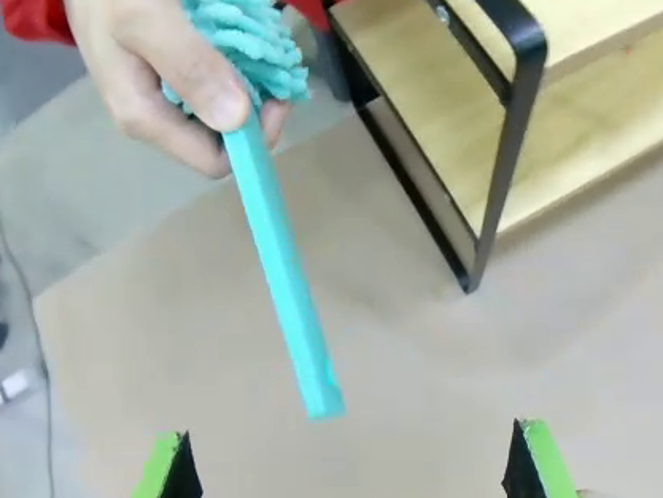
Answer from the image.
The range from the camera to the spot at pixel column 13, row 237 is 171 cm.
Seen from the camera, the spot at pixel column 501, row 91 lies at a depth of 17 cm.
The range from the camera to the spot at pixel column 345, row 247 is 51 cm.
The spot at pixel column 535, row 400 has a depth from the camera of 45 cm.
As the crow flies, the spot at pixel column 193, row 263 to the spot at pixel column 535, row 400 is 33 cm.
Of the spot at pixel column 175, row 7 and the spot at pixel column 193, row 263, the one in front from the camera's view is the spot at pixel column 175, row 7.
